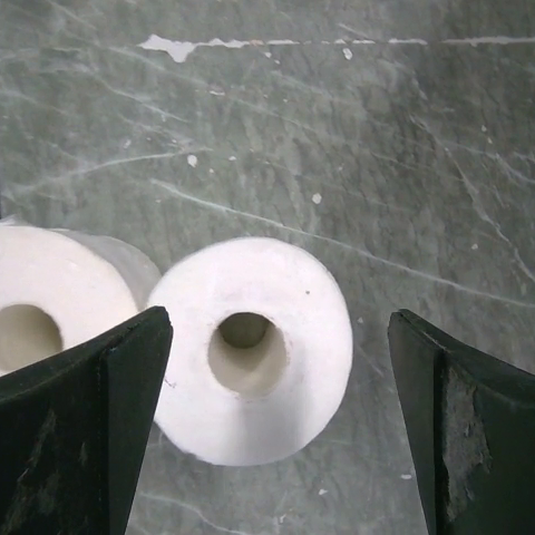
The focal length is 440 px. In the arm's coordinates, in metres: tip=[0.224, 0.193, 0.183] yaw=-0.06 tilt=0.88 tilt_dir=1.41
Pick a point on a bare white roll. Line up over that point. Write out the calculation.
Bare white roll: pixel (21, 292)
Where the gripper would land: (274, 298)
Error right in the image ≈ -0.121 m
Error up in the image ≈ 0.003 m
Image right, in the arm's axes = (cos(yaw), sin(yaw)) = (cos(-0.06), sin(-0.06)) = (0.998, -0.060)
Image up, in the arm's axes = (-sin(yaw), cos(yaw)) = (0.060, 0.998)
Move = error right × image right + error up × image up = -0.121 × (0.998, -0.060) + 0.003 × (0.060, 0.998) = (-0.121, 0.010) m
New position = tip + move = (0.224, 0.193) + (-0.121, 0.010) = (0.103, 0.203) m
Distance to move = √((-0.121)² + 0.010²) = 0.121 m
Lined up before moving (within 0.02 m)? 0.121 ≥ 0.02, so no
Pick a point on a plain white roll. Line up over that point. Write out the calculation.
Plain white roll: pixel (254, 387)
Where the gripper would land: (274, 298)
Error right in the image ≈ -0.010 m
Error up in the image ≈ -0.044 m
Image right, in the arm's axes = (cos(yaw), sin(yaw)) = (cos(-0.06), sin(-0.06)) = (0.998, -0.060)
Image up, in the arm's axes = (-sin(yaw), cos(yaw)) = (0.060, 0.998)
Move = error right × image right + error up × image up = -0.010 × (0.998, -0.060) + (-0.044) × (0.060, 0.998) = (-0.013, -0.043) m
New position = tip + move = (0.224, 0.193) + (-0.013, -0.043) = (0.211, 0.150) m
Distance to move = √((-0.013)² + (-0.043)²) = 0.045 m
Lined up before moving (within 0.02 m)? 0.045 ≥ 0.02, so no
